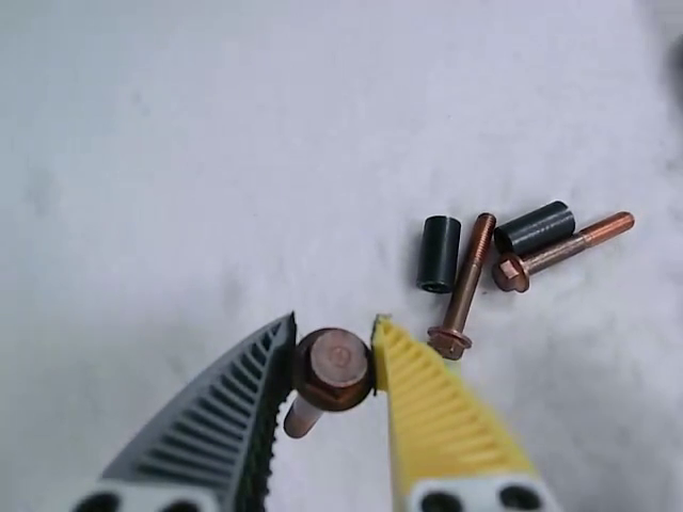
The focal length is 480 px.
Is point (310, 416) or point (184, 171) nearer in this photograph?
point (310, 416)

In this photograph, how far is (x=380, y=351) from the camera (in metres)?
0.119

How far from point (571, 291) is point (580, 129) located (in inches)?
3.56

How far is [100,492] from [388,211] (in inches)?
7.70

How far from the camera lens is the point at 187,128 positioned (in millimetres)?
274

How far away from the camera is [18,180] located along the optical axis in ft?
0.889

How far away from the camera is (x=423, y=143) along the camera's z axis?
0.857 feet

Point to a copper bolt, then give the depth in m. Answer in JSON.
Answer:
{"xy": [330, 368], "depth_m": 0.113}

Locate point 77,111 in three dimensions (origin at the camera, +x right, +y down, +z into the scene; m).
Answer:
(-0.155, -0.085, 0.283)

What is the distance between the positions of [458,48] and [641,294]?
165mm

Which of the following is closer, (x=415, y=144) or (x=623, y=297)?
(x=623, y=297)

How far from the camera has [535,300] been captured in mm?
231

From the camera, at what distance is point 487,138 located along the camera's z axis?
26.0 cm

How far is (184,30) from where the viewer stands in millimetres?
296

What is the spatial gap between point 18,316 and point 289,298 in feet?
0.455

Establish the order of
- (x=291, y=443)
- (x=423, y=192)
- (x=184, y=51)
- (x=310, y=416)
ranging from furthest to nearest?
(x=184, y=51) > (x=423, y=192) > (x=291, y=443) > (x=310, y=416)

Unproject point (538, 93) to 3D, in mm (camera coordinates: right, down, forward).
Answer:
(108, -90, 266)

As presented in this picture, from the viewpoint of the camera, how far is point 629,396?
8.45 inches
